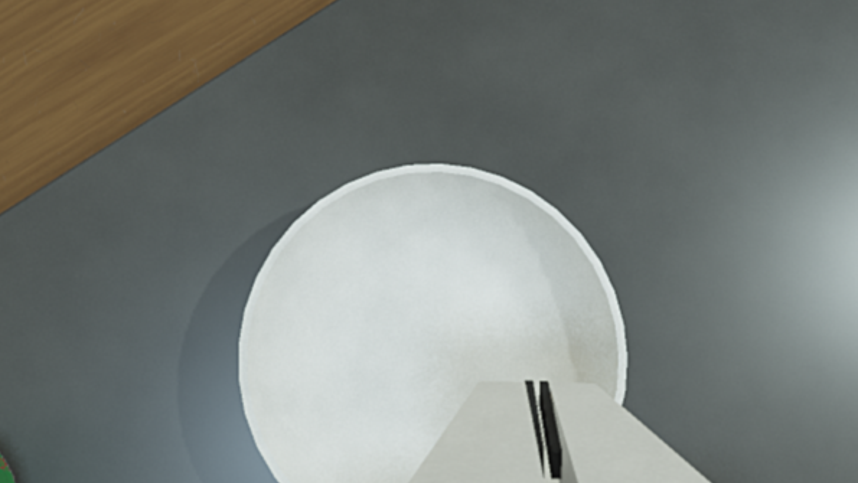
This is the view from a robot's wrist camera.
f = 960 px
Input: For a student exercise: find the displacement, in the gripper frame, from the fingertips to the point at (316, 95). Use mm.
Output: 80 millimetres left, 27 millimetres up and 272 millimetres forward
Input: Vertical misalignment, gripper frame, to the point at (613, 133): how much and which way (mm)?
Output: 11 millimetres up
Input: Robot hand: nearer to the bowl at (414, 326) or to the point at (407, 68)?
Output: the bowl
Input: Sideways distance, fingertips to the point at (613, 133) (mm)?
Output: 51 millimetres right
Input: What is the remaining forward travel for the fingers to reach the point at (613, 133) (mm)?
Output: approximately 276 millimetres
